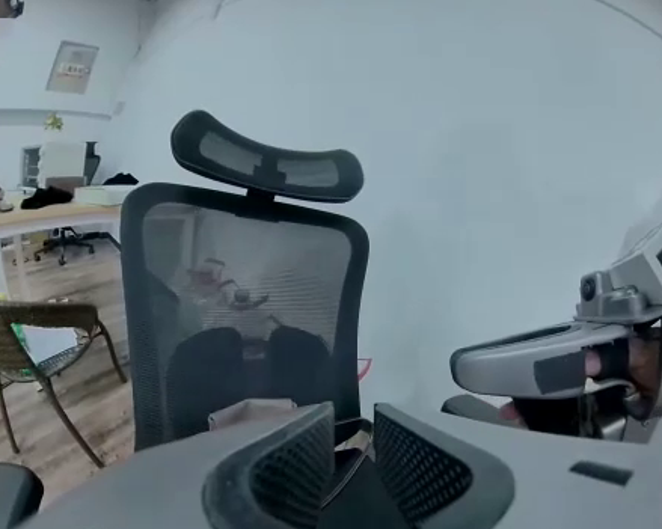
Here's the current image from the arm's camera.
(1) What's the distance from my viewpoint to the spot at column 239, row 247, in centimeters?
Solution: 43
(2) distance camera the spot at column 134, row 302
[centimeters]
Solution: 31
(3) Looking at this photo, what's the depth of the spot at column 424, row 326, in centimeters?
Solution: 72
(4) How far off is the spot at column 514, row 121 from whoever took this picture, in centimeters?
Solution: 52
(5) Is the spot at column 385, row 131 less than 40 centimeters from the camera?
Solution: no
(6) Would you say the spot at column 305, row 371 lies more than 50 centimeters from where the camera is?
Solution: no
